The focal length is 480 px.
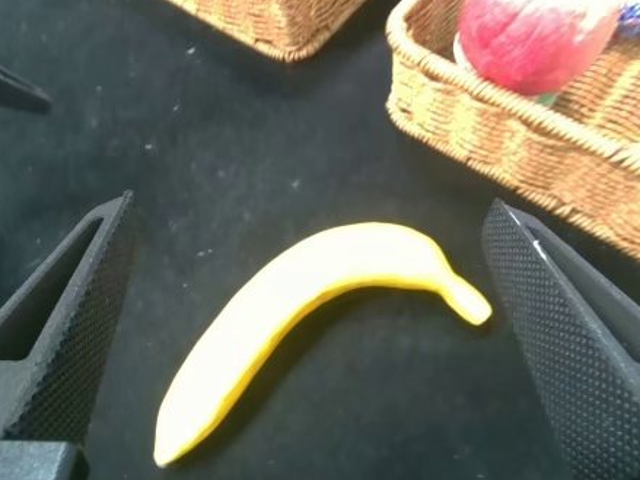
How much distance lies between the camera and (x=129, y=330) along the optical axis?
28.1cm

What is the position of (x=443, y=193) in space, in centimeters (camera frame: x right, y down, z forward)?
(7.3, -2.8, 29.0)

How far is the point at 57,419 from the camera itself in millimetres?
77

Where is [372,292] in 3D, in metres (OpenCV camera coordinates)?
(0.029, 0.030, 0.271)

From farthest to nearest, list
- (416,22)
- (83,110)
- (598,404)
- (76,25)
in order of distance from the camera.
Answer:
(76,25) > (83,110) > (416,22) > (598,404)

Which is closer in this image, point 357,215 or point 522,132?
point 522,132

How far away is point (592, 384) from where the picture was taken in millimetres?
87

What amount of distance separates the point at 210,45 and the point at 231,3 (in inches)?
1.75

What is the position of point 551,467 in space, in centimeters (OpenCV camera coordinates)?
(10.5, 10.4, 22.7)

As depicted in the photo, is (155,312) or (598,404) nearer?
(598,404)

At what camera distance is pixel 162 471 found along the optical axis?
246 mm

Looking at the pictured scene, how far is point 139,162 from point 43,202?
0.078 m

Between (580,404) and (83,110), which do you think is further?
(83,110)

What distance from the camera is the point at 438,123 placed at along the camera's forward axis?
0.928 ft

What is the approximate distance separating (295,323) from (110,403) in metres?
0.120

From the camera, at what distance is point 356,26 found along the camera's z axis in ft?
1.158

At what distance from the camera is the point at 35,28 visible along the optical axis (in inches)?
16.11

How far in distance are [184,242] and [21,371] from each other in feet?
0.763

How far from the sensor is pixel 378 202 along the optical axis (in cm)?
29.3

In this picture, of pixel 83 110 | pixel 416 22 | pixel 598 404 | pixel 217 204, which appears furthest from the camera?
pixel 83 110

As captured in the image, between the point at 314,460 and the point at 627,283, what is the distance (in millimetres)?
183

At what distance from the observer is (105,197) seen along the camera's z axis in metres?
0.324

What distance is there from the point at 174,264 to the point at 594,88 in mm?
279
